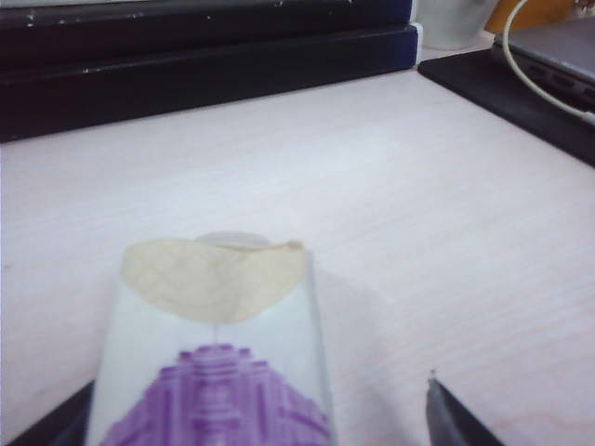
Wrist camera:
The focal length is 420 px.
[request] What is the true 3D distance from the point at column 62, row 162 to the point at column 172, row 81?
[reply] ~7.2 centimeters
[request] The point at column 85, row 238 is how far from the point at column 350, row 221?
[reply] ~9.8 centimeters
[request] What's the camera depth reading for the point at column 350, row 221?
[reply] ~17.0 centimeters
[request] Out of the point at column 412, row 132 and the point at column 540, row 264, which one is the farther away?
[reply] The point at column 412, row 132
